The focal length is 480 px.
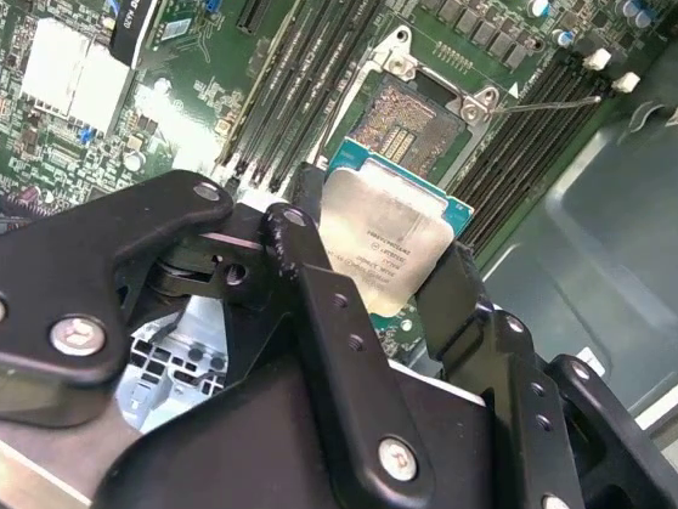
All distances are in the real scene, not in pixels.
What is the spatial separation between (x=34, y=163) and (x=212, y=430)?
0.268 meters

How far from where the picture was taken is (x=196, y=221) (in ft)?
0.313

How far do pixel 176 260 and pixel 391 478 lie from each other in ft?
0.207

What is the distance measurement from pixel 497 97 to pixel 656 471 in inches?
8.07

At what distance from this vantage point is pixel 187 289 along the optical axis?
101 millimetres

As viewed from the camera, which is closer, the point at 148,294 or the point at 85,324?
the point at 85,324

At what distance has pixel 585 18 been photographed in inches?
9.23

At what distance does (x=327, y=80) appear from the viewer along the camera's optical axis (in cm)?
24.6

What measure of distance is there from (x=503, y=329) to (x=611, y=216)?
0.149 m

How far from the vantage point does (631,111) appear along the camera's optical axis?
24.8 centimetres

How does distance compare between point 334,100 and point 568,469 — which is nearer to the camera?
point 568,469

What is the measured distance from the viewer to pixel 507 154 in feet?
0.869

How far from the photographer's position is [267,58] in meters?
0.242

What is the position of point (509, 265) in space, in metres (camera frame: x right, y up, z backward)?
(0.101, -0.006, -0.282)

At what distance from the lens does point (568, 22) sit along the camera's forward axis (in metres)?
0.233

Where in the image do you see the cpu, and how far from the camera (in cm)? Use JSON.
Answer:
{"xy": [391, 237], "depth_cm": 14.3}

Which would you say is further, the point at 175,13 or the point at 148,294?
the point at 175,13

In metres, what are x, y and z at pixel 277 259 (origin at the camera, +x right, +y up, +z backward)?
(-0.012, -0.001, -0.097)
